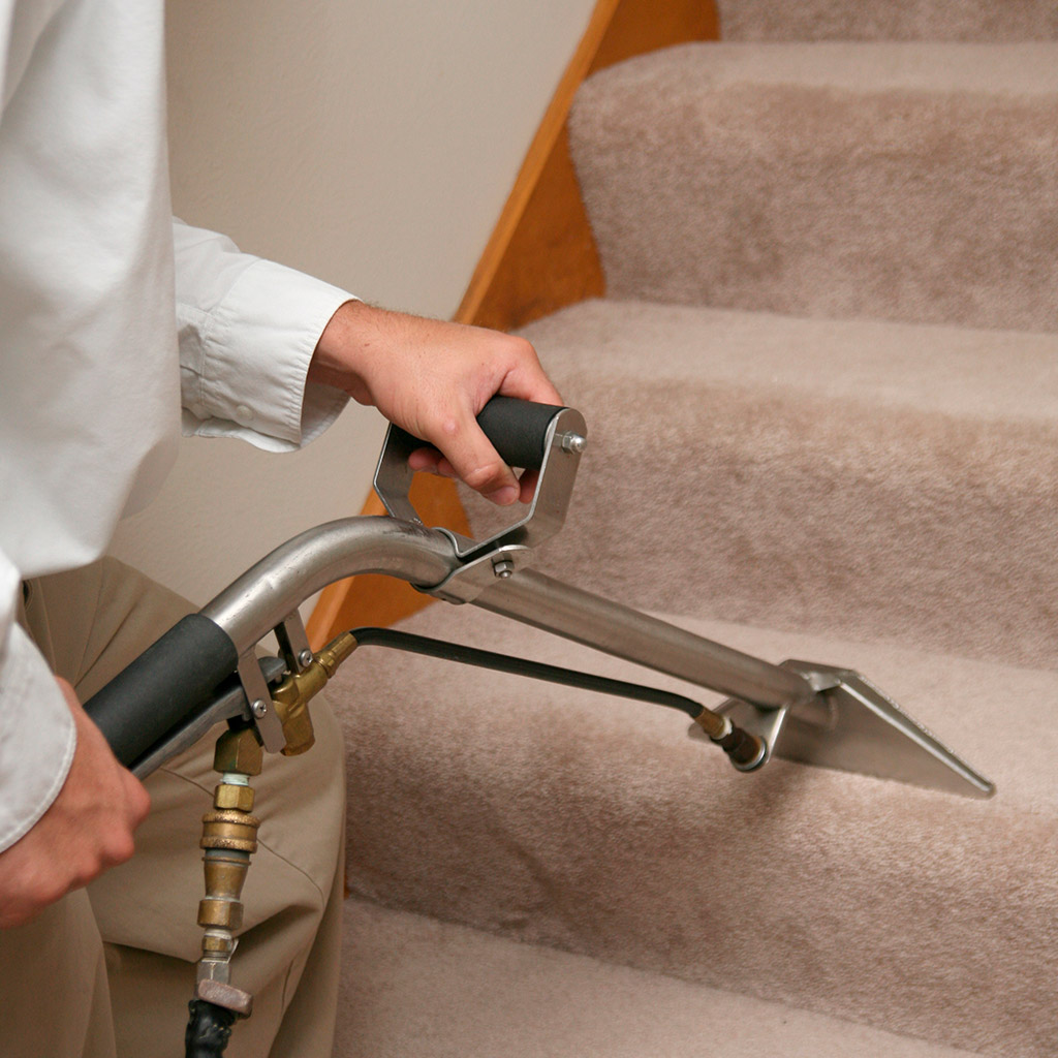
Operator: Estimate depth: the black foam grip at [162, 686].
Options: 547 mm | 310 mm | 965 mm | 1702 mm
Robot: 965 mm
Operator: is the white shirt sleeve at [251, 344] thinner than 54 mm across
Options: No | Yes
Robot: No
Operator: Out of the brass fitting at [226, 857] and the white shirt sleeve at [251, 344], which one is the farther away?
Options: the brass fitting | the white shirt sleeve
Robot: the white shirt sleeve
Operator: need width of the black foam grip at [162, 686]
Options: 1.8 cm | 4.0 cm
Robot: 4.0 cm
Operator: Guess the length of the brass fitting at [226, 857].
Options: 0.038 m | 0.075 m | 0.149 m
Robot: 0.149 m
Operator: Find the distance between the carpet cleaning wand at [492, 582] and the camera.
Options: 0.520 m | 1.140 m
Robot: 1.140 m
